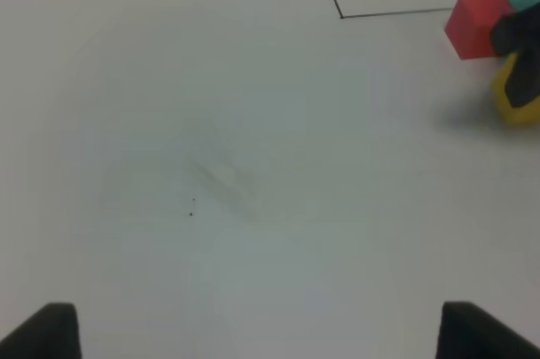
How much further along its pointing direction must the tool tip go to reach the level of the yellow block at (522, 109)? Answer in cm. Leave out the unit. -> 33.8
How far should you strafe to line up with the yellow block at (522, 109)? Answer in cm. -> 21.1 right
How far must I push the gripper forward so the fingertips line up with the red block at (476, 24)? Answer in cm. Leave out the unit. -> 38.6
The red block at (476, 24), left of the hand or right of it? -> right
